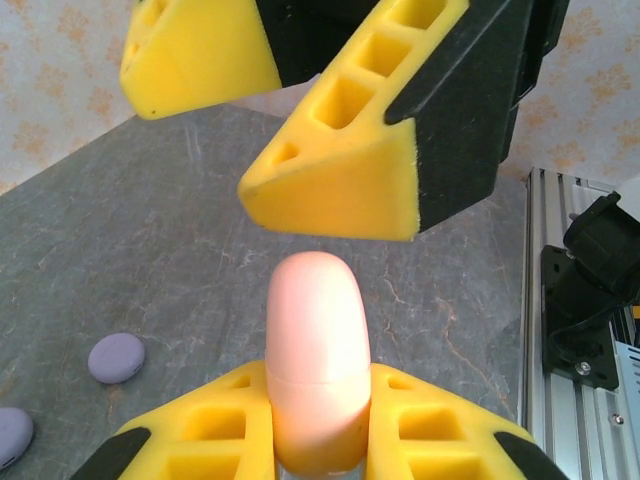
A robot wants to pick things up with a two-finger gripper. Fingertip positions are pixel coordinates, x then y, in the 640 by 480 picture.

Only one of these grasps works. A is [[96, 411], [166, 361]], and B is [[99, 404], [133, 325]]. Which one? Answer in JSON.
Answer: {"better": "B", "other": "slips"}

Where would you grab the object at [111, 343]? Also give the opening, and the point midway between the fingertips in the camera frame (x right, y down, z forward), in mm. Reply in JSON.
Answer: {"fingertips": [[82, 383], [153, 342]], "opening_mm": 70, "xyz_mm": [-191, 118, 381]}

